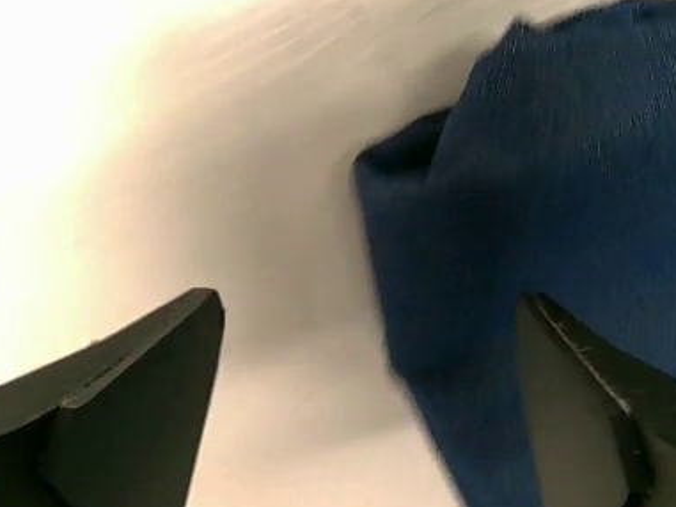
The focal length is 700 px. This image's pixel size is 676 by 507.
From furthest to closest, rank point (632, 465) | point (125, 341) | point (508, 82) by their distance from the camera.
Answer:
point (508, 82) > point (125, 341) > point (632, 465)

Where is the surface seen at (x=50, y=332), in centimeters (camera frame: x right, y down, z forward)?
(-8.7, 2.4, 21.9)

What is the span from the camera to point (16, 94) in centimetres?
18.3

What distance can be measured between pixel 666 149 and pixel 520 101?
1.72 inches

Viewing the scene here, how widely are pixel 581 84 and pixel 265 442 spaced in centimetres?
15.5

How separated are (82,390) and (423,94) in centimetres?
12.2

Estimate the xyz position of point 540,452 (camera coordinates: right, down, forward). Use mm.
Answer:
(36, 35, 122)

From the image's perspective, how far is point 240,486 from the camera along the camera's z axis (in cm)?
25.3

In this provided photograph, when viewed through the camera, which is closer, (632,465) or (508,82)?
(632,465)

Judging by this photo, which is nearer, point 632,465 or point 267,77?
point 632,465

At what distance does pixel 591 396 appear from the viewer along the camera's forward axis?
9.0 cm

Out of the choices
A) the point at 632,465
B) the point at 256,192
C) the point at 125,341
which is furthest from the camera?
the point at 256,192

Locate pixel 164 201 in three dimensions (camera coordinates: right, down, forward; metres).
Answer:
(-0.048, -0.015, 0.198)

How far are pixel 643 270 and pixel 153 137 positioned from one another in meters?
0.143

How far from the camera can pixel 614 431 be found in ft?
0.264

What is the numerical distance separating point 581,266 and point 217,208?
0.105 meters

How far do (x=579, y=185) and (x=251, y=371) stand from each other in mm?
117

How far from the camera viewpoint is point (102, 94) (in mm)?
183

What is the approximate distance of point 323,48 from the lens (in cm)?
17.7

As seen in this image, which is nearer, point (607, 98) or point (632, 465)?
point (632, 465)

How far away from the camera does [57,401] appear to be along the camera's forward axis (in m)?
0.090

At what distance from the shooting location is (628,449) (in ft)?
0.251

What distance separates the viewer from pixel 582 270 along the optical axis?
0.195 m
